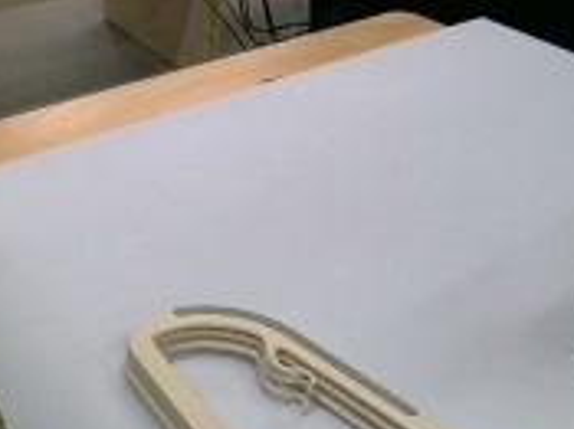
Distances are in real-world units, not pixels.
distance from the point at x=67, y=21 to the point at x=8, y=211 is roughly 194cm
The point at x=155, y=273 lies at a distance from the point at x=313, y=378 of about 11cm.
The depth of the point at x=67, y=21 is 219cm.
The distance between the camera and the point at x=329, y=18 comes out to 165cm.
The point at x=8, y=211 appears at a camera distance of 43cm.
